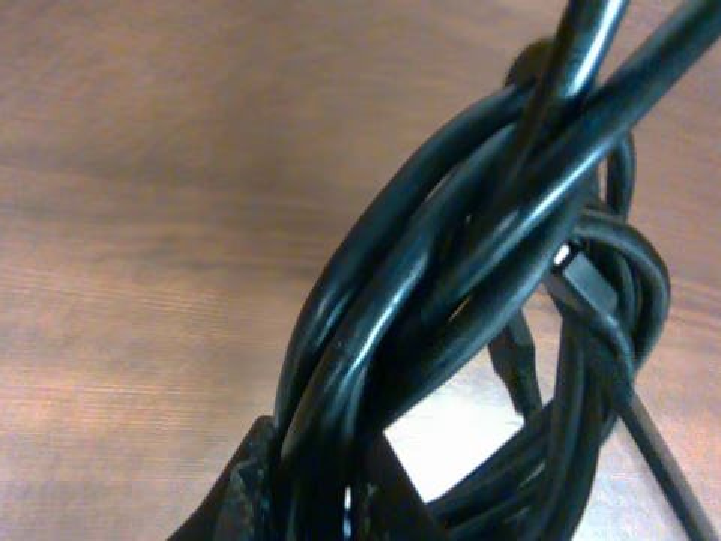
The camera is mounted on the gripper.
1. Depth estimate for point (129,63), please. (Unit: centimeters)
20.6
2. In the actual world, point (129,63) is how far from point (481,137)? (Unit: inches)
7.2
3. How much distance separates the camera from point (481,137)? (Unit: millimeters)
87
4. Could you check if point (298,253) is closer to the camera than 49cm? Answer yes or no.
yes
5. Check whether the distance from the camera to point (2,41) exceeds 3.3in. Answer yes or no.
yes
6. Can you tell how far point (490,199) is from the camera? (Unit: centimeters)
8.1
